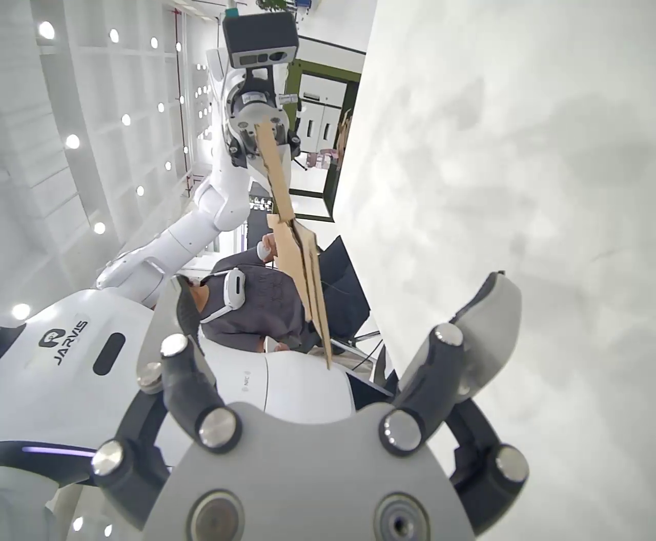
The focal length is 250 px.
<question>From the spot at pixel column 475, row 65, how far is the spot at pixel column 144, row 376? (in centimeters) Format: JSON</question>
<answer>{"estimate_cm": 38.0}</answer>
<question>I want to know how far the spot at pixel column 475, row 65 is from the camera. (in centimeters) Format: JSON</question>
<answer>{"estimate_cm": 25.1}</answer>
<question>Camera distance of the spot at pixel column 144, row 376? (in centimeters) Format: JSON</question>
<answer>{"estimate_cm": 7.5}</answer>
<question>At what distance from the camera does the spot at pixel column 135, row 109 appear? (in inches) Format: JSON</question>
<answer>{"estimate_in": 194.1}</answer>
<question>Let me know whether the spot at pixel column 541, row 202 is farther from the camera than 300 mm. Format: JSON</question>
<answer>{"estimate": false}</answer>
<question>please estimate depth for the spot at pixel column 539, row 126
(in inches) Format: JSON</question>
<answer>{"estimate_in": 7.3}</answer>
